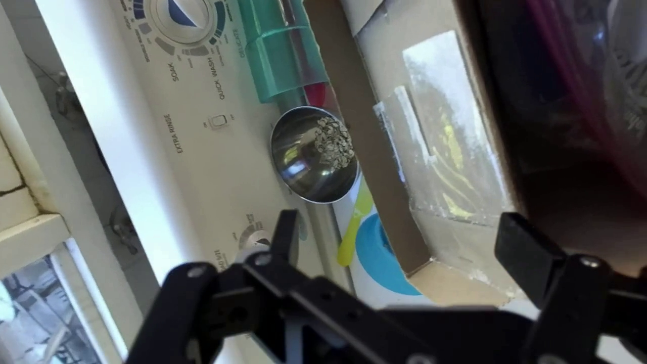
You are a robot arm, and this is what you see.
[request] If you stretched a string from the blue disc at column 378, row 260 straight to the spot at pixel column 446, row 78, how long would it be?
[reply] 31.8 cm
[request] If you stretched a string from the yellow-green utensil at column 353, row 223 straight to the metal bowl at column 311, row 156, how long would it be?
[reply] 11.4 cm
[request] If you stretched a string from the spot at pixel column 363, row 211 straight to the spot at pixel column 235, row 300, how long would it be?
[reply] 39.8 cm
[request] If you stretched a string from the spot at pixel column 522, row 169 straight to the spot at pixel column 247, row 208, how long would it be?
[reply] 31.9 cm
